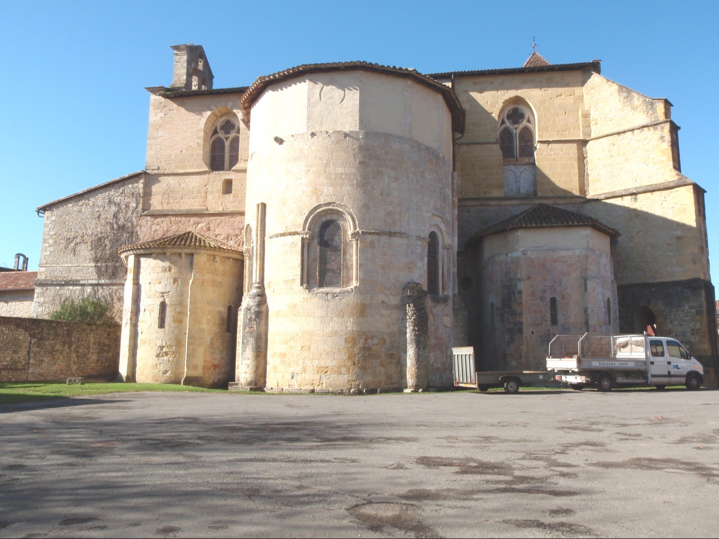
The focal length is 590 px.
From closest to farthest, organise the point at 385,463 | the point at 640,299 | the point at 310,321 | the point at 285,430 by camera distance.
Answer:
the point at 385,463 < the point at 285,430 < the point at 310,321 < the point at 640,299

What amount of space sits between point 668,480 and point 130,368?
62.7ft

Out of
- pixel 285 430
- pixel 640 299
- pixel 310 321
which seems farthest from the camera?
pixel 640 299

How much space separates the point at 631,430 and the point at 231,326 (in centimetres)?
1557

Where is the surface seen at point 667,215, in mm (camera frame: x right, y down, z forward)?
(12895, -2248, 24734)

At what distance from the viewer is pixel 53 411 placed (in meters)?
12.4

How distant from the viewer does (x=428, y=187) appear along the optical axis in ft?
68.4

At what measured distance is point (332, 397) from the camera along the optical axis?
55.2ft

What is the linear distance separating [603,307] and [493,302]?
4.18 metres

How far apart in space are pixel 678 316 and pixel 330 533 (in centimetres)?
2354

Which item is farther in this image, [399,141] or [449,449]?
[399,141]

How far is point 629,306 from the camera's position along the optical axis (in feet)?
83.0

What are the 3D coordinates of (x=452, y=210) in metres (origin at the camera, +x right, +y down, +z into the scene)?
(3.63, -2.31, 23.12)

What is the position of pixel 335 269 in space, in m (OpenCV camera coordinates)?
(-0.78, -0.02, 19.39)

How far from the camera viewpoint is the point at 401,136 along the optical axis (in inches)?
801

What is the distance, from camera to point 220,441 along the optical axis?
28.3ft

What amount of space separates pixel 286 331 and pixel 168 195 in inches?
485

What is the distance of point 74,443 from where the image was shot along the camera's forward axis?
8.32m

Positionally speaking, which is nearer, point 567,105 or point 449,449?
point 449,449

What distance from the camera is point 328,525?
4781mm

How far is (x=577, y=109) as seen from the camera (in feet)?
91.2

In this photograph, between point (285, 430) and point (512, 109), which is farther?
point (512, 109)

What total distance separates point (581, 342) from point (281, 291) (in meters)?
11.0
